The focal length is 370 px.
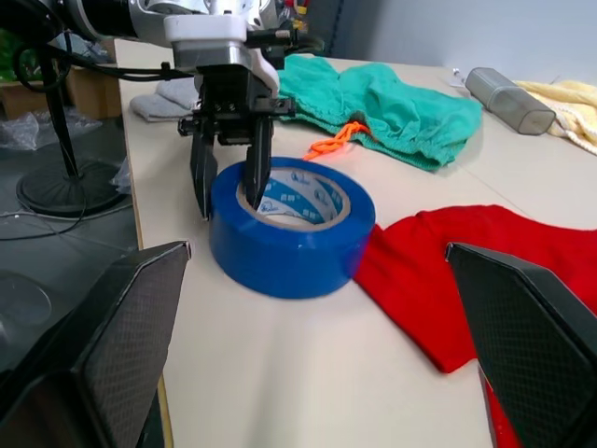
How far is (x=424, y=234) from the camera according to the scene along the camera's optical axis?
12.37 inches

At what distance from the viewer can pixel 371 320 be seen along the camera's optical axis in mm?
232

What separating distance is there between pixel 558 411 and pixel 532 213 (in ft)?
1.279

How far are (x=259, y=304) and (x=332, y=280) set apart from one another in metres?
0.049

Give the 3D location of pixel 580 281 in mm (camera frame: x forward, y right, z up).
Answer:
(304, 234, -50)

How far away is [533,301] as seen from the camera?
6.6 cm

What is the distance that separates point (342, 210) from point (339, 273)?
0.043 m

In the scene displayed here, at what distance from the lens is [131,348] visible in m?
0.066

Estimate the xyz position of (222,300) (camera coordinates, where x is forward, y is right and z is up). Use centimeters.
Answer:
(22.7, -4.8, -4.9)

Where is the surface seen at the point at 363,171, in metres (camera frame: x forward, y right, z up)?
(0.401, 0.068, 0.055)

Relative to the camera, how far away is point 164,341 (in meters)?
0.083

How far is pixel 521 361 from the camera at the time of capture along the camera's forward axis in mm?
69

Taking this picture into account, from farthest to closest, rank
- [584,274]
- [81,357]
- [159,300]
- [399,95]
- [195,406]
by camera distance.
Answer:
1. [399,95]
2. [584,274]
3. [195,406]
4. [159,300]
5. [81,357]

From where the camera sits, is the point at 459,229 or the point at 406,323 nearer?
the point at 406,323

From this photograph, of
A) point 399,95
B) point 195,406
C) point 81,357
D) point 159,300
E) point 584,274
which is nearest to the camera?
point 81,357

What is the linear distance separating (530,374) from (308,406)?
13.8 cm

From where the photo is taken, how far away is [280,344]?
208 millimetres

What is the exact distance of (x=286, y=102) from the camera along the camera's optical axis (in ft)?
0.857

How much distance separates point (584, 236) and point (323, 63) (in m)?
0.492

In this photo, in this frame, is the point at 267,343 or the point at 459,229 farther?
the point at 459,229

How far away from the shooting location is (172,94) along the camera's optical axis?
1.466 ft

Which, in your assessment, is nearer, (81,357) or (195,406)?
(81,357)

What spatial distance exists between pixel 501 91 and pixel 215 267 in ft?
2.156
